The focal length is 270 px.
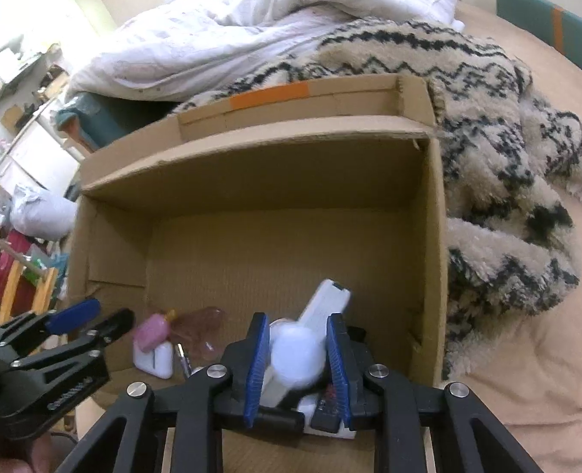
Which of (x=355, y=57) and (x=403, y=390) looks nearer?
(x=403, y=390)

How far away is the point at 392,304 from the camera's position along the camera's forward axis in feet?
0.611

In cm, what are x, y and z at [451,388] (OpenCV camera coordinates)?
(4.9, 4.5, 6.0)

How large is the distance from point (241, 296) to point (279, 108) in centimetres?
21.5

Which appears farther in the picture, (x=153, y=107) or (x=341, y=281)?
(x=153, y=107)

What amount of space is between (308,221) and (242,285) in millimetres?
81

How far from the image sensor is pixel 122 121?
46.8cm

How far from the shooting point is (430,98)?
0.108m

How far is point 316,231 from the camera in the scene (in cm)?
22.0

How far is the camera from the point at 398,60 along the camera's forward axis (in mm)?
259

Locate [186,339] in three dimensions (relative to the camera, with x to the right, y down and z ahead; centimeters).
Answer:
(-10.6, 10.1, 23.6)

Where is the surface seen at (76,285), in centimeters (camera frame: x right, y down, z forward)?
(-20.2, 4.1, 18.5)

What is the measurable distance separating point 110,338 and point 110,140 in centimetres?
48.6

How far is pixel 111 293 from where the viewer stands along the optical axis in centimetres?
22.6

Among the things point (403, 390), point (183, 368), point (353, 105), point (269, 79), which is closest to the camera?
point (403, 390)

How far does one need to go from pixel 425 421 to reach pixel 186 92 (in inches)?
22.74

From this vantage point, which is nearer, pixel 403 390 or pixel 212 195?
pixel 403 390

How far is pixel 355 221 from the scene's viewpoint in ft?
0.691

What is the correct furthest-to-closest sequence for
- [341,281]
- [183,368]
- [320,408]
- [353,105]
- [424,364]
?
[353,105], [183,368], [341,281], [320,408], [424,364]

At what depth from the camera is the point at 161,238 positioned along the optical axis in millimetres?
276

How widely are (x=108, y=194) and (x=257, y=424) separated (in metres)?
0.228

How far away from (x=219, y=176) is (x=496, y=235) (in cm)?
19.7

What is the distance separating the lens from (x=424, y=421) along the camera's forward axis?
58 millimetres
